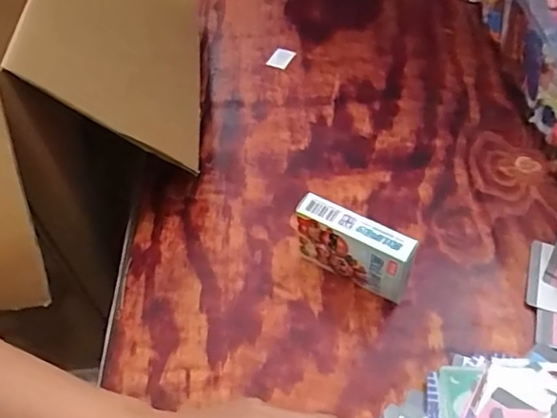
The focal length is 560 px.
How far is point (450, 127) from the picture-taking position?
56.0 centimetres

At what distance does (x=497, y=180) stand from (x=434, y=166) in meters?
0.057

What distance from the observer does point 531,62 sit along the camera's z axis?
0.536 meters

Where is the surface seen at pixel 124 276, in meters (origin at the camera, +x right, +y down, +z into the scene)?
(-0.130, 0.058, 0.470)

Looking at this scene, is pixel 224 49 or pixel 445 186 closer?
pixel 445 186

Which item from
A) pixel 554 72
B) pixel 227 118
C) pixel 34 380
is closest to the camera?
pixel 34 380

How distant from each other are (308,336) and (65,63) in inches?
11.51

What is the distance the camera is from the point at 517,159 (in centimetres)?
52.6

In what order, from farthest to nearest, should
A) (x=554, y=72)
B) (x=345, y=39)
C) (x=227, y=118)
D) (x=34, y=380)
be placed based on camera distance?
(x=345, y=39) → (x=227, y=118) → (x=554, y=72) → (x=34, y=380)

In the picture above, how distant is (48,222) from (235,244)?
0.556 ft

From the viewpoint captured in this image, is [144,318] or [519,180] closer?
[144,318]

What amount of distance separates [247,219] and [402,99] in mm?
223

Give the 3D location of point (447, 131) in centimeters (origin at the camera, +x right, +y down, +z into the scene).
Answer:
(16.9, -7.8, 55.6)

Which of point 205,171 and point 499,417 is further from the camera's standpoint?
point 205,171

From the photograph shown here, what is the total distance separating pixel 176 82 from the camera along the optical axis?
54.4cm

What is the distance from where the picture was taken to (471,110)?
1.880 feet

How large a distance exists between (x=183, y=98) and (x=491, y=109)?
313 mm

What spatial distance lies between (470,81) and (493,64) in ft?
0.121

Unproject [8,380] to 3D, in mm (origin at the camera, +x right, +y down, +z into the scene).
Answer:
(-162, 103, 332)

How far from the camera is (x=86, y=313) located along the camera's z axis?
0.629m

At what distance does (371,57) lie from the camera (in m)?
0.637

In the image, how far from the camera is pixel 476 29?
2.118ft

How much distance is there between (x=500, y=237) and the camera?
47.3 cm
